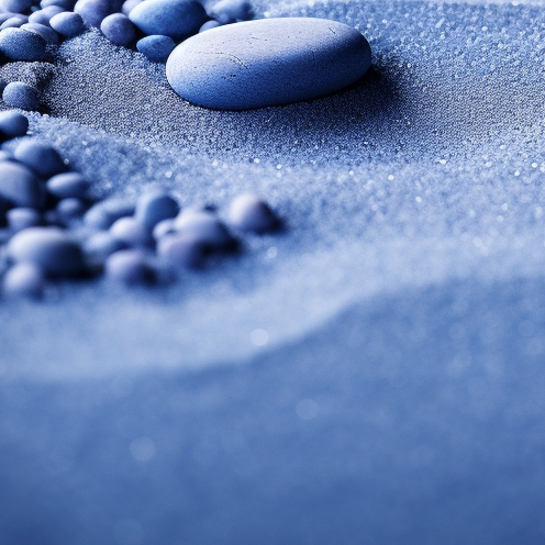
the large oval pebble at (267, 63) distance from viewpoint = 40.9cm
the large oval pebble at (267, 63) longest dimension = 4.9cm
